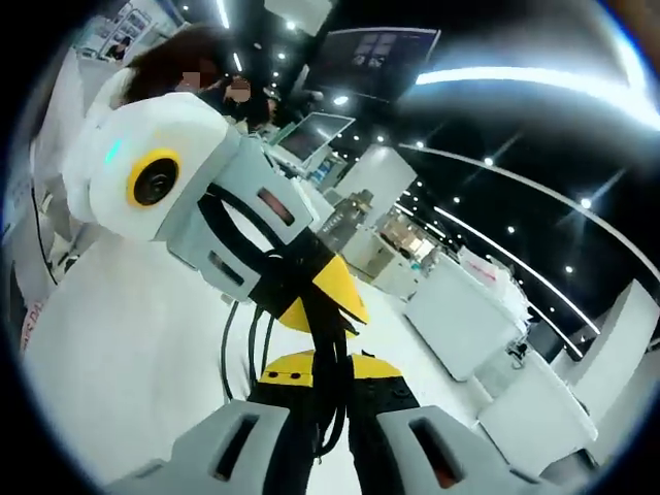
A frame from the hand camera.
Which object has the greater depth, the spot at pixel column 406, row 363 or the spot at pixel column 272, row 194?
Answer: Seen from the camera, of the spot at pixel column 406, row 363 and the spot at pixel column 272, row 194 the further one is the spot at pixel column 406, row 363.
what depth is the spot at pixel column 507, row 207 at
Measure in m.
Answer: From the viewpoint of this photo, the spot at pixel column 507, row 207 is 3.214 m away.
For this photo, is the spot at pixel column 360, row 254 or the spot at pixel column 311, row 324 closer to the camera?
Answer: In the comparison between the spot at pixel column 360, row 254 and the spot at pixel column 311, row 324, the closer to the camera is the spot at pixel column 311, row 324.
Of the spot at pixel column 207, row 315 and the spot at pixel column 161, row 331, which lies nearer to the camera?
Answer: Looking at the spot at pixel column 207, row 315 and the spot at pixel column 161, row 331, what sits nearer the lens is the spot at pixel column 161, row 331.
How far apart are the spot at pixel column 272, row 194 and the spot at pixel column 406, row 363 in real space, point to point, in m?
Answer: In the real scene, the spot at pixel column 272, row 194 and the spot at pixel column 406, row 363 are separated by 0.505 m, point to point.
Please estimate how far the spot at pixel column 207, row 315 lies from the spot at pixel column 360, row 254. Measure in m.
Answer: The segment joining the spot at pixel column 207, row 315 and the spot at pixel column 360, row 254 has a length of 3.911 m.
